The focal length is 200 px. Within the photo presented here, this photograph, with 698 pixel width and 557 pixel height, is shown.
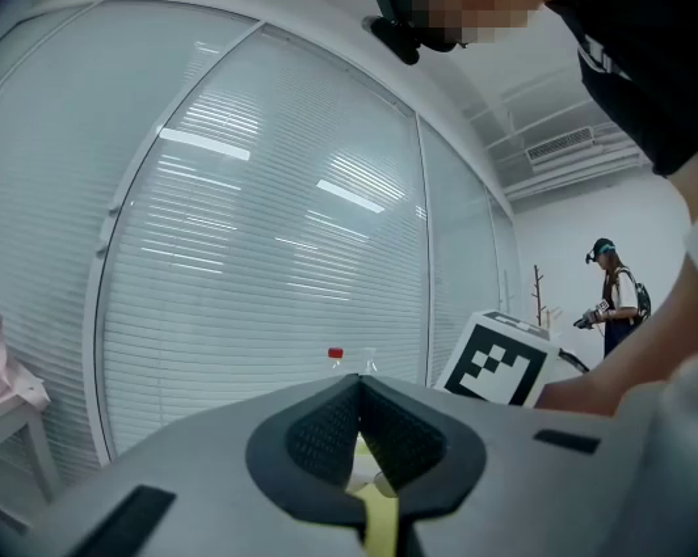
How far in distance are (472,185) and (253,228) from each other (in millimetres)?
1810

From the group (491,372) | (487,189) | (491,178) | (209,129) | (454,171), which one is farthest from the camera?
(491,178)

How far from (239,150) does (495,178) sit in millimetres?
2894

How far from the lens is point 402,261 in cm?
81.2

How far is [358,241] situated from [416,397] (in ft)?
2.136

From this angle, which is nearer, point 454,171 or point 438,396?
point 438,396

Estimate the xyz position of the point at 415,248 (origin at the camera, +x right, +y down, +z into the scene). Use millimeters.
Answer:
(303, -139, 871)

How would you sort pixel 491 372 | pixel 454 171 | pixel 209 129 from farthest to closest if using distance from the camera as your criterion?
pixel 454 171, pixel 209 129, pixel 491 372

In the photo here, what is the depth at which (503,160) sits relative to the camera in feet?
7.361

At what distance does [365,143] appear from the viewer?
2.605 feet

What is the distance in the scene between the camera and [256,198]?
20.55 inches

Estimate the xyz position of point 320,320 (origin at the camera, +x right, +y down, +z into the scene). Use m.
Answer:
(-0.085, 0.127, 0.587)

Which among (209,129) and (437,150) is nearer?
(209,129)

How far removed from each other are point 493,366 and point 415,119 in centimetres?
155.5

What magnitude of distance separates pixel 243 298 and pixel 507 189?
3.411m

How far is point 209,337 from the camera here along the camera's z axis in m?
0.421

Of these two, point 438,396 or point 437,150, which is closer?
point 438,396

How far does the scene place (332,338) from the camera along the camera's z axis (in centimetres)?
59.9

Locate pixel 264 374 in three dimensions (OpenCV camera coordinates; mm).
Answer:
(-227, 256, 479)

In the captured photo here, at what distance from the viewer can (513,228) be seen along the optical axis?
226.6cm

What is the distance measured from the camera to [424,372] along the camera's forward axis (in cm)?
81.1

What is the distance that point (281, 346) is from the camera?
1.688 ft

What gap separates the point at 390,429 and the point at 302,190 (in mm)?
659
